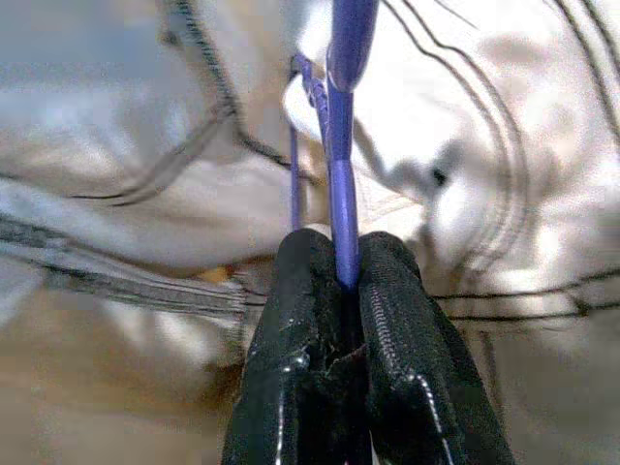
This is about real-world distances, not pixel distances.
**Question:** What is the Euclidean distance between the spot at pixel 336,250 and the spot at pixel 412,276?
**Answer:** 0.6 inches

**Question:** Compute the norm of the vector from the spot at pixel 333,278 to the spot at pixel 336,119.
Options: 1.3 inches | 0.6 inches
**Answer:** 1.3 inches

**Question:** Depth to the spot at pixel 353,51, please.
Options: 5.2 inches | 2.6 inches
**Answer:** 2.6 inches

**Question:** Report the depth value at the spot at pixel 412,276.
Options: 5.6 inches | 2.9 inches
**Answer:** 2.9 inches

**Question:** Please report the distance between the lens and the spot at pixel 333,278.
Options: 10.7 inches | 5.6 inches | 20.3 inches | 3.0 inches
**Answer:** 3.0 inches

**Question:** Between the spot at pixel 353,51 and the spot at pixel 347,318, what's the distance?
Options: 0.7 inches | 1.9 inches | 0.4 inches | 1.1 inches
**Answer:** 1.9 inches

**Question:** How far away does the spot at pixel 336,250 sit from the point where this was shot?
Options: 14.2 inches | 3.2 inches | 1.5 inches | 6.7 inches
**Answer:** 3.2 inches

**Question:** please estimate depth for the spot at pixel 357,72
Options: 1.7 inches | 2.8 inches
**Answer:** 2.8 inches

